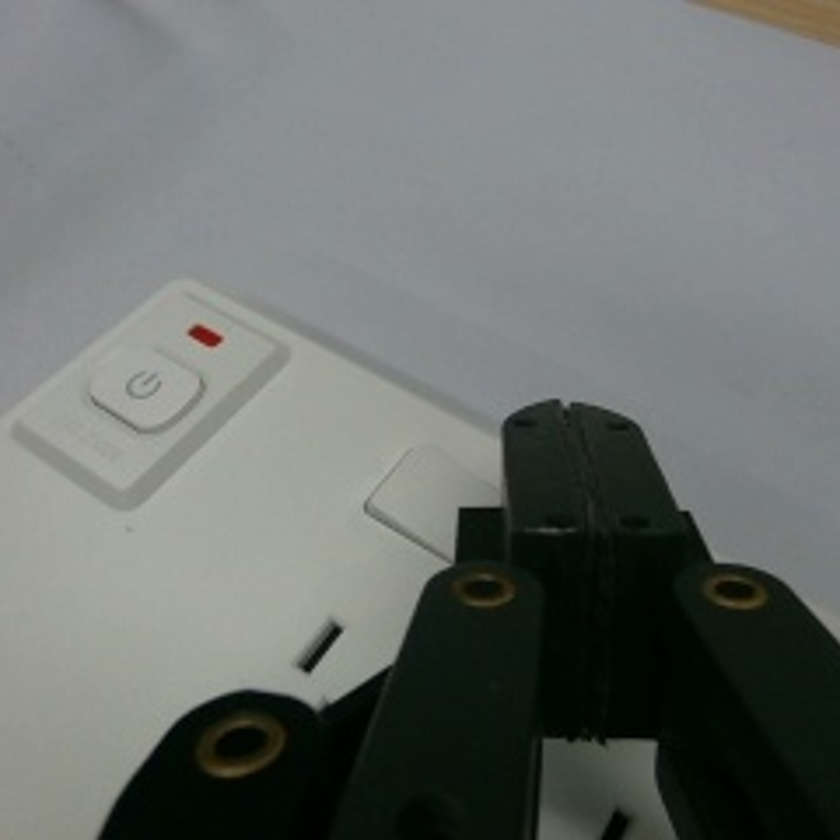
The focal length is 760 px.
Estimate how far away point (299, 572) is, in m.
0.11
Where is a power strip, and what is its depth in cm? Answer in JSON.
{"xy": [194, 516], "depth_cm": 11.3}
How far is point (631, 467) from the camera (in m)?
0.09
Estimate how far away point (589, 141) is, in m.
0.21
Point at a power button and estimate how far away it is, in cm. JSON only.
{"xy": [141, 386], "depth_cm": 12.5}
